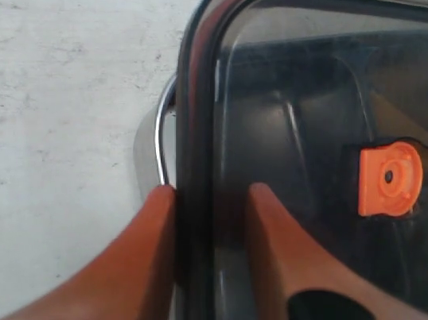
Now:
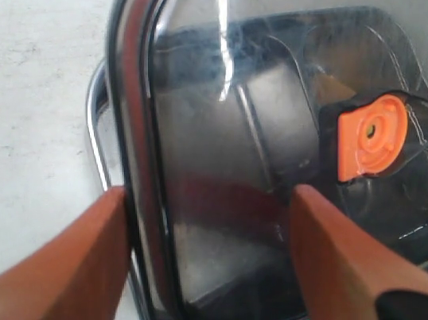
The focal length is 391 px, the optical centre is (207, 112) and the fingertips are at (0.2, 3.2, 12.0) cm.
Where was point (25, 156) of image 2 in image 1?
[59, 162]
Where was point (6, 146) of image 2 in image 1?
[41, 150]
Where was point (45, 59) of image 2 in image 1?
[90, 61]
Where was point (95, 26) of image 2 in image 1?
[144, 31]
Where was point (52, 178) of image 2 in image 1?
[84, 189]
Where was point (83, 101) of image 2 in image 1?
[124, 109]
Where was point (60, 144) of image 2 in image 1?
[96, 154]
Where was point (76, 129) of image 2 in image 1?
[114, 139]
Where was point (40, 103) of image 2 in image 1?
[81, 108]
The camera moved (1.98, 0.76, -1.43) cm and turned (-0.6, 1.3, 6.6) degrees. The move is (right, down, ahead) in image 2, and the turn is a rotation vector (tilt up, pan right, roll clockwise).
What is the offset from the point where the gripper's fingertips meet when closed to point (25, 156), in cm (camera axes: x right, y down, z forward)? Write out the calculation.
Match in image 1: (59, 162)
Lens distortion: small
With the camera's turn undone = (59, 162) rotated by (0.6, -1.3, -6.6) degrees = (56, 176)
Parallax in x = 56 - 25 = 31 px
Pixels from centre = 56 - 207 = -151 px
Depth = (focal length · move right - pixels from centre · move ahead) / parallax = (391 · 1.98 - (-151) · (-1.43)) / 31 = (774.18 - 215.93) / 31 = 558.25 / 31 = 18.0 cm
Right of the camera = (x - centre x) · depth / focal length = (25 - 207) · 18.0 / 391 = -8.4 cm
Down from the camera = (y - centre y) · depth / focal length = (156 - 112) · 18.0 / 391 = 2.0 cm
Offset = (right, down, depth) - fingertips = (-8.4, 2.0, 18.0) - (0.2, 3.2, 12.0) = (-8.6, -1.2, 6.0) cm
Between the fingers? no
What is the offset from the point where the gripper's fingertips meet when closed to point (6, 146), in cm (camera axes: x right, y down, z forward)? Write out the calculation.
Match in image 1: (41, 150)
Lens distortion: small
With the camera's turn undone = (41, 150) rotated by (0.6, -1.3, -6.6) degrees = (36, 166)
Parallax in x = 36 - 6 = 30 px
Pixels from centre = 36 - 207 = -171 px
Depth = (focal length · move right - pixels from centre · move ahead) / parallax = (391 · 1.98 - (-171) · (-1.43)) / 30 = (774.18 - 244.53) / 30 = 529.65 / 30 = 17.7 cm
Right of the camera ≈ -9.0 cm
Down from the camera ≈ 1.5 cm
Offset = (right, down, depth) - fingertips = (-9.0, 1.5, 17.7) - (0.2, 3.2, 12.0) = (-9.2, -1.7, 5.7) cm
Between the fingers? no
